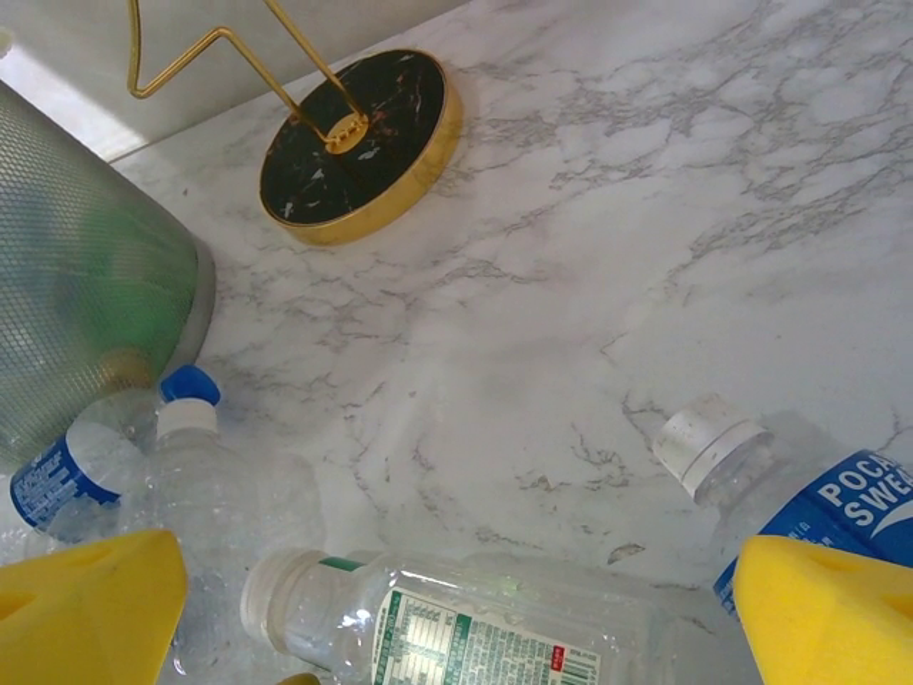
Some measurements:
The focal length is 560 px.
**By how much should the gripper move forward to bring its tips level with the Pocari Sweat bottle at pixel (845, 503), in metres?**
Approx. 0.041 m.

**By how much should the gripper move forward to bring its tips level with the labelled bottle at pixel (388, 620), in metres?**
Approx. 0.058 m.

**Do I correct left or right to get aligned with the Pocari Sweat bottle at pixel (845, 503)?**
Right, I think.

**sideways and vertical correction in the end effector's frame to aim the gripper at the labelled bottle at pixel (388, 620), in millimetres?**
Aligning the claw with the labelled bottle at pixel (388, 620) in the gripper's frame takes 23 mm to the left and 84 mm down.

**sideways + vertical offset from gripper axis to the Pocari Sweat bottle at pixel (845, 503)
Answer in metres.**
The sideways and vertical offset from the gripper's axis to the Pocari Sweat bottle at pixel (845, 503) is 0.096 m to the right and 0.021 m down.

